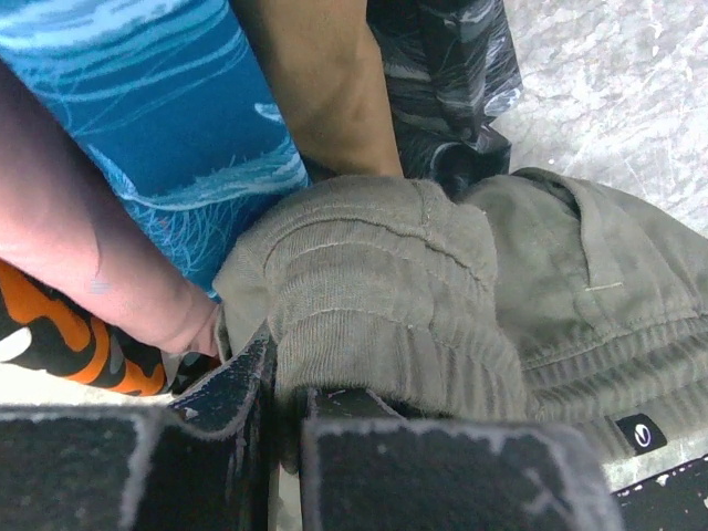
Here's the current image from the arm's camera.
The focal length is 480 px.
In this image, is the spot at pixel column 4, row 353 over 20 cm away from the camera? Answer yes or no. no
From the camera's viewpoint, is the spot at pixel column 162, row 84 closer in than the spot at pixel column 443, row 367? Answer yes or no. yes
At what distance from the camera does the spot at pixel column 636, row 412 appear (cm)? Maybe 21 cm.
ok so the ribbed waistband at column 378, row 299 and the spot at pixel column 651, row 69, which one is further away from the camera in this shot The spot at pixel column 651, row 69 is more distant.
The spot at pixel column 271, row 30 and the spot at pixel column 111, row 319: which one is nearer to the camera? The nearer one is the spot at pixel column 271, row 30.
how far the ribbed waistband at column 378, row 299 from the spot at pixel column 162, row 84
Report lengths in cm. Roughly 6 cm.
